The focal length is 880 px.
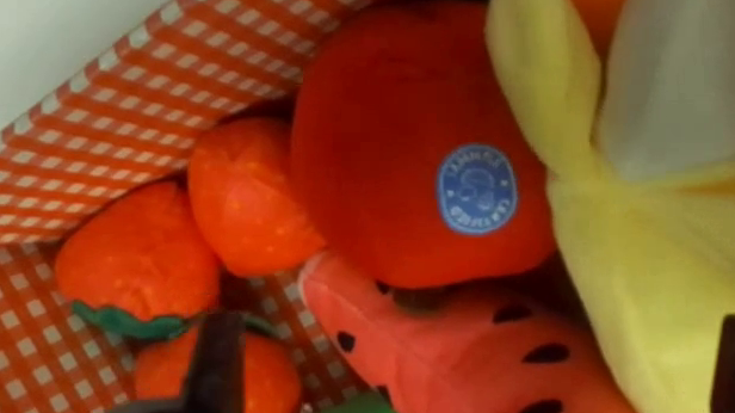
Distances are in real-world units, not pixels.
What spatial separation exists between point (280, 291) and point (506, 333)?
10.2 cm

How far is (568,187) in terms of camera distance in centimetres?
18.8

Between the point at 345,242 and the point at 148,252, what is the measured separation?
0.08 meters

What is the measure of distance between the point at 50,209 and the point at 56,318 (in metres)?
0.04

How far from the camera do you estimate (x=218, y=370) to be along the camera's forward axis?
0.13 meters

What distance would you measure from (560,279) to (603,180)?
0.07m

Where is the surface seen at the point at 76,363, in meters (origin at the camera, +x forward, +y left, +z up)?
(0.282, 0.096, -0.052)

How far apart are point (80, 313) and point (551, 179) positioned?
16.8cm

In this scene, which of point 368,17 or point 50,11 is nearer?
point 368,17

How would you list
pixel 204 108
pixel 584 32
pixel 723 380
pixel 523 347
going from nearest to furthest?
pixel 723 380 → pixel 584 32 → pixel 523 347 → pixel 204 108

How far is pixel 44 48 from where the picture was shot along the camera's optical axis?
324 millimetres

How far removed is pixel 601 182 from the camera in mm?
185

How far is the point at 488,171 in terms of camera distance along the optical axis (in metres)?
0.21

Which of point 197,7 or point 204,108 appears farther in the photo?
point 204,108

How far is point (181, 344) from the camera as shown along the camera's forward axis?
28.3 cm

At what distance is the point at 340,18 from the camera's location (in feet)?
0.81

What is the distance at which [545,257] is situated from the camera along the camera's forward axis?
23.2 centimetres

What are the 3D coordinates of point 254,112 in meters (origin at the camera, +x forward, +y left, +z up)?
(0.284, 0.037, 0.030)

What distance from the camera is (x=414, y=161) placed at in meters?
0.21

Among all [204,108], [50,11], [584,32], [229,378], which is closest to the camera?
[229,378]

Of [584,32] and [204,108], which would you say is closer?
[584,32]

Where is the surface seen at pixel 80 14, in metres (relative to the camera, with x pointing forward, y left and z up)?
(0.319, 0.106, 0.071)

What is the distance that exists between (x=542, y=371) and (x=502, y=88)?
70mm
